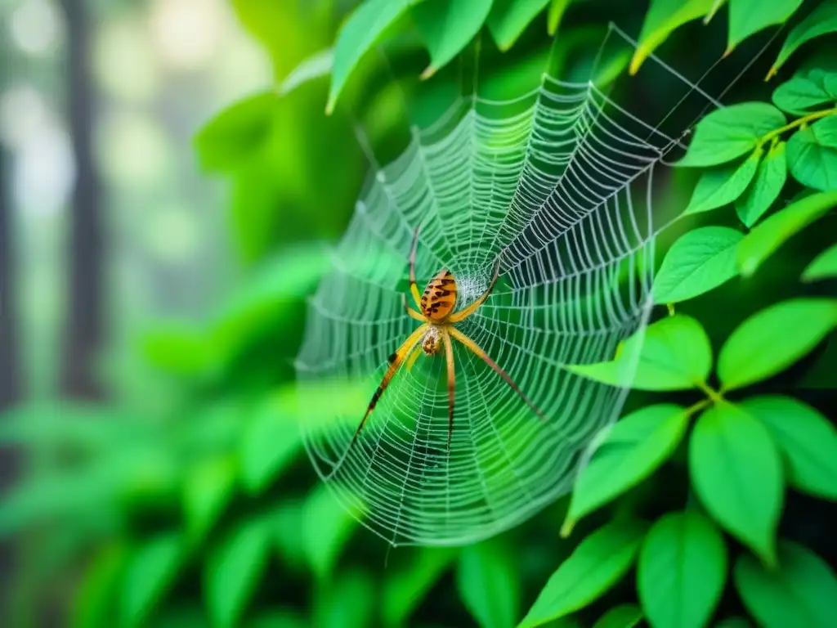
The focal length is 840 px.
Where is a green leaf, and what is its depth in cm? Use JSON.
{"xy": [737, 476], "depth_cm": 37.2}
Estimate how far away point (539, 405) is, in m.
0.525
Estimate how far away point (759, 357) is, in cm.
38.9
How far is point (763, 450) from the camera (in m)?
0.371
